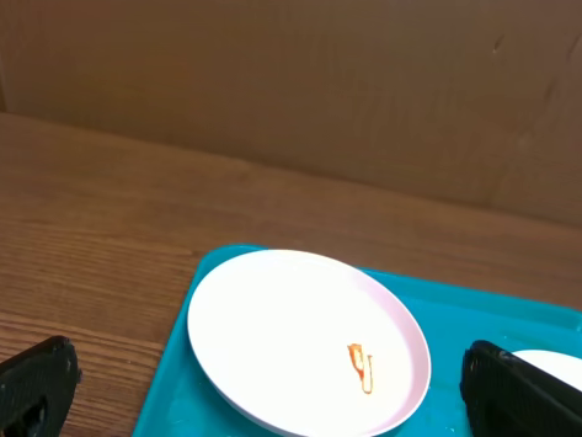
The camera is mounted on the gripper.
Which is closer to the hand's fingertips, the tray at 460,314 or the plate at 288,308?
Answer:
the plate
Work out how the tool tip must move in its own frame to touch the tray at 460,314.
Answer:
17.9 cm to the right / 17.4 cm down / 22.4 cm forward
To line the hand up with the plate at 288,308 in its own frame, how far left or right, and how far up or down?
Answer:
1.6 cm to the right / 14.9 cm down
